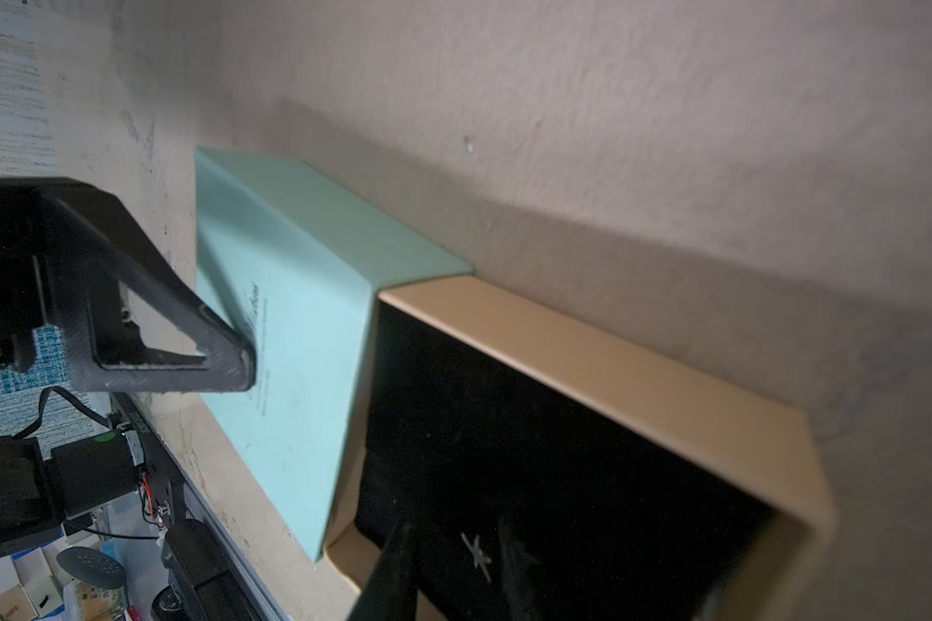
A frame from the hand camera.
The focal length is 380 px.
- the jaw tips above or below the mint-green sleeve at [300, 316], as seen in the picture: below
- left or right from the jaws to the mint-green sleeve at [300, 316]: left
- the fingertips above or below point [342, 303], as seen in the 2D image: below
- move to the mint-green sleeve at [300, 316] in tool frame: left: 0.042 m, up: 0.046 m, forward: 0.026 m
